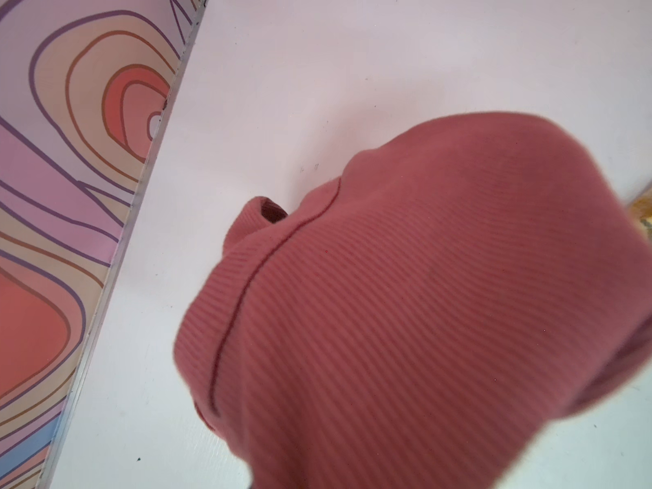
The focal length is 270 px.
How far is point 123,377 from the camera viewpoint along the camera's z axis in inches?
10.10

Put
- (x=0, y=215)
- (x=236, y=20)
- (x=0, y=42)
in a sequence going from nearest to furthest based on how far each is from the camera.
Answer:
(x=0, y=42) < (x=0, y=215) < (x=236, y=20)

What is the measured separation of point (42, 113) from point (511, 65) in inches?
15.88

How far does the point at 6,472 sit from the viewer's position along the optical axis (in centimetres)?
28.0

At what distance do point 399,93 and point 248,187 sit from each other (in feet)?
0.516

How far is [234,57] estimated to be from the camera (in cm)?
27.6

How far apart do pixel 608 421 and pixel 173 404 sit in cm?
33.3

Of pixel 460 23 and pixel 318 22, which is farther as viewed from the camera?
pixel 318 22

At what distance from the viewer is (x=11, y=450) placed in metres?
0.279

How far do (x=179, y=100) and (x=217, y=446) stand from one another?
1.029 feet

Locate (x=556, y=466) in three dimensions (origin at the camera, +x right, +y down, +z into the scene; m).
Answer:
(0.156, 0.141, 0.194)

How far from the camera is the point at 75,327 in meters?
0.309

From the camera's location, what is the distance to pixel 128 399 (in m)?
0.253

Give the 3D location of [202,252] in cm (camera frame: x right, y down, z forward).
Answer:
(-11.9, 0.7, 25.7)

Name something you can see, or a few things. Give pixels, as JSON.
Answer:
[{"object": "cloth", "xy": [430, 296]}]

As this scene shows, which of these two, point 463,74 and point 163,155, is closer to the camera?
point 463,74

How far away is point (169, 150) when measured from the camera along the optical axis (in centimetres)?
27.7

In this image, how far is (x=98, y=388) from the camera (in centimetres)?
26.0
